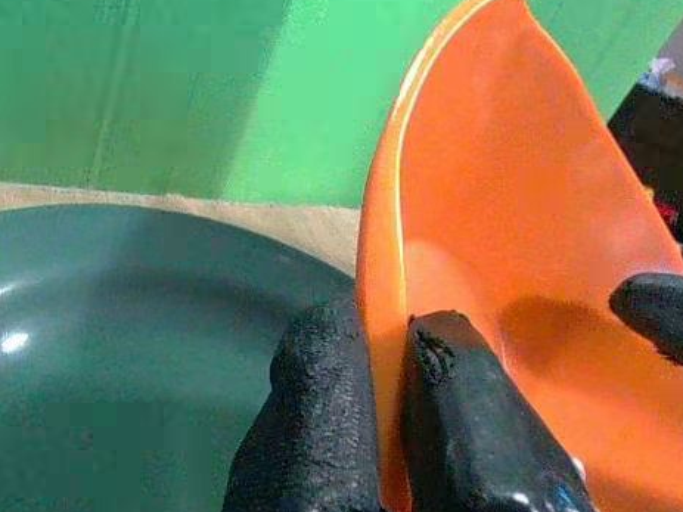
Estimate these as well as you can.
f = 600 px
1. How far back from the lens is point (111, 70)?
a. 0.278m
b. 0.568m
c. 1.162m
a.
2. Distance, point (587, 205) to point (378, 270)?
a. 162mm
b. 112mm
a.
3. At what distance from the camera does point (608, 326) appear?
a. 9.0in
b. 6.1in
a.
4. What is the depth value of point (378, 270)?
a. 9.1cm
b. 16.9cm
a.
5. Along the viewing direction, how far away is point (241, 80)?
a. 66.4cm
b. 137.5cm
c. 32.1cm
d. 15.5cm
c.
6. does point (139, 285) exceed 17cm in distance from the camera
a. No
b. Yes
b.
